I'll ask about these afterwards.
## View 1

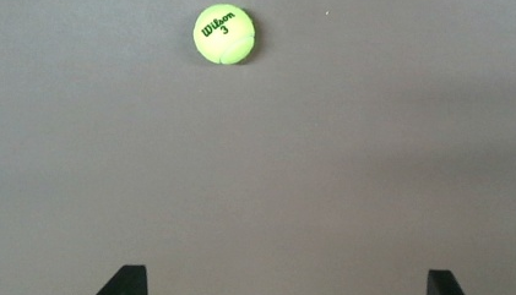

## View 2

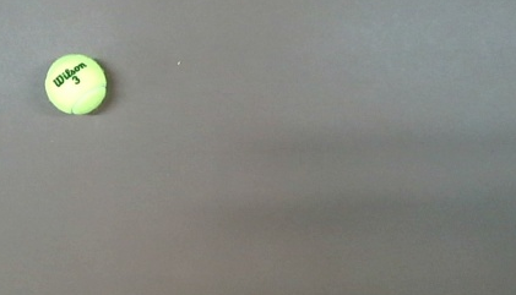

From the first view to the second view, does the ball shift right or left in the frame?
left

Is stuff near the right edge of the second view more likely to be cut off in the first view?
yes

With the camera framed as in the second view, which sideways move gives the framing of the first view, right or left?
left

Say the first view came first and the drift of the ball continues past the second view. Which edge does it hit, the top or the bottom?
the bottom

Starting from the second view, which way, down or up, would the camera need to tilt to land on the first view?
down

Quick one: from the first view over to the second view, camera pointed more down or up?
up

